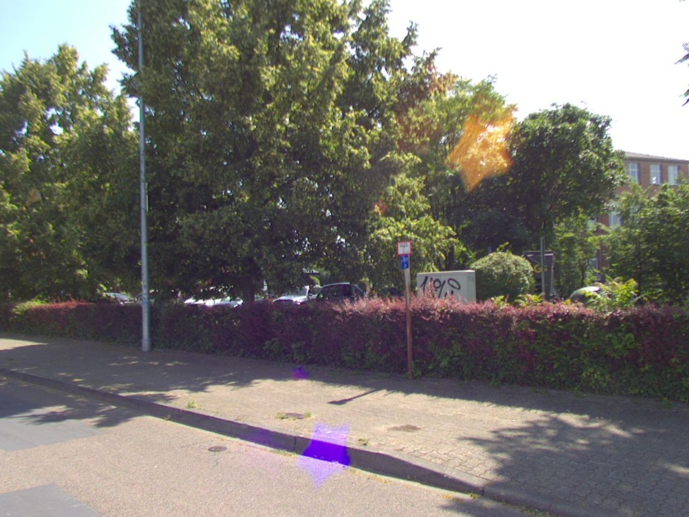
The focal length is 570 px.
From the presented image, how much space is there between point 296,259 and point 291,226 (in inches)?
42.3

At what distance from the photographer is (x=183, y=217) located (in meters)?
12.6

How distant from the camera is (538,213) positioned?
66.8 feet

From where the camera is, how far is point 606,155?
22.5 meters

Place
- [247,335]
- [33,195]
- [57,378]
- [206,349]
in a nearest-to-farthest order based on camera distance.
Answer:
[57,378] → [247,335] → [206,349] → [33,195]

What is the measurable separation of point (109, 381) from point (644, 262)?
30.4 meters

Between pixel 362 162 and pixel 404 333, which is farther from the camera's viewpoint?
pixel 362 162

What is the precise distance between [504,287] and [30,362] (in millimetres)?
10971

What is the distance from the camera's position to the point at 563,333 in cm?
711

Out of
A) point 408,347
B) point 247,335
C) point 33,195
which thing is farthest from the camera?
point 33,195

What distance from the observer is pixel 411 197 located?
17.8 m

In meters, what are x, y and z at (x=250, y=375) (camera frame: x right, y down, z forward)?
(-1.58, 1.90, 9.39)

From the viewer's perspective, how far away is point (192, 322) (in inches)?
474

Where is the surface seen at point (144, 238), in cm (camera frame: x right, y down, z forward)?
(-460, -44, 1297)

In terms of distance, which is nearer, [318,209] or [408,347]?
[408,347]

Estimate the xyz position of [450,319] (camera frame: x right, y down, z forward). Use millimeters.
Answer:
(1518, 848, 8108)

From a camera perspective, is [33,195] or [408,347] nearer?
[408,347]

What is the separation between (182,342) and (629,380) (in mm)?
8898

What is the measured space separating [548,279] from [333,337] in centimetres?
886

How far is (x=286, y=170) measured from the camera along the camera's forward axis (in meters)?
10.5

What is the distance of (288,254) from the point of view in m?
12.0

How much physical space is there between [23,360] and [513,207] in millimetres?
18530

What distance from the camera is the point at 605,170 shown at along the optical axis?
2158cm
